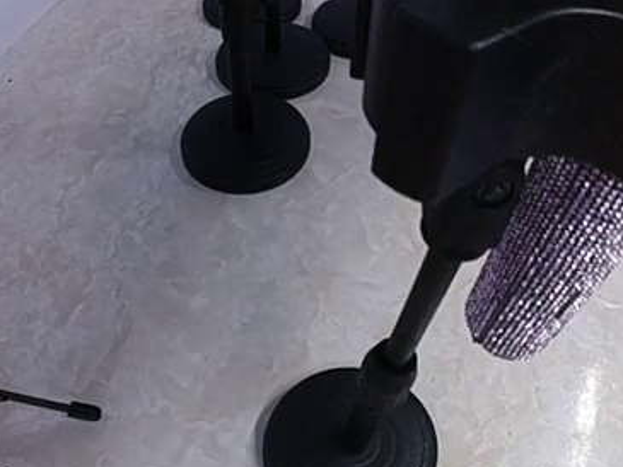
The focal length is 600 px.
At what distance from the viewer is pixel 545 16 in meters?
0.087

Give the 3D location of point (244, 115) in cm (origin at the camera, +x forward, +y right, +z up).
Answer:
(49.2, -5.5, 9.8)

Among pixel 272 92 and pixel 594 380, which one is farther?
pixel 272 92

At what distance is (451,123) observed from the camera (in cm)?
9.6

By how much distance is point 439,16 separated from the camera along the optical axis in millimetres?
88

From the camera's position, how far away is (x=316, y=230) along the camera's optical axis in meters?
0.471

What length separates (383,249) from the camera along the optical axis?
462 mm

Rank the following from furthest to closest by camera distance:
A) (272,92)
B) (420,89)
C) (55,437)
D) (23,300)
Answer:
1. (272,92)
2. (23,300)
3. (55,437)
4. (420,89)

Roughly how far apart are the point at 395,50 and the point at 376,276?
0.360 m

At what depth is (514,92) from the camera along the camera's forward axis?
95mm

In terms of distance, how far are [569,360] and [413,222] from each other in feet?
0.535

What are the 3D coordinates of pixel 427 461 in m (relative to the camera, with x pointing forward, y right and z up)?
(0.352, 0.072, -0.141)

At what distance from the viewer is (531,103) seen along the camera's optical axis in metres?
0.099

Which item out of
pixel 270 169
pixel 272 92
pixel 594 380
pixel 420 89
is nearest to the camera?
pixel 420 89

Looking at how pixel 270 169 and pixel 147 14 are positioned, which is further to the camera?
pixel 147 14

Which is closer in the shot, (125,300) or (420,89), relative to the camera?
(420,89)

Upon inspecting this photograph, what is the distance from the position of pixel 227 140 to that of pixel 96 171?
120mm

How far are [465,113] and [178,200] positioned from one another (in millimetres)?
416

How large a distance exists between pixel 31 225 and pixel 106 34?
0.886 feet

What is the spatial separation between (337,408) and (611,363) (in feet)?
0.689

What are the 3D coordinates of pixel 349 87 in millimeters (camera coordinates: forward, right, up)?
(576, 36, 142)

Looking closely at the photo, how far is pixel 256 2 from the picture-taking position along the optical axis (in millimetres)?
416

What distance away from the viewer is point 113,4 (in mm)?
671
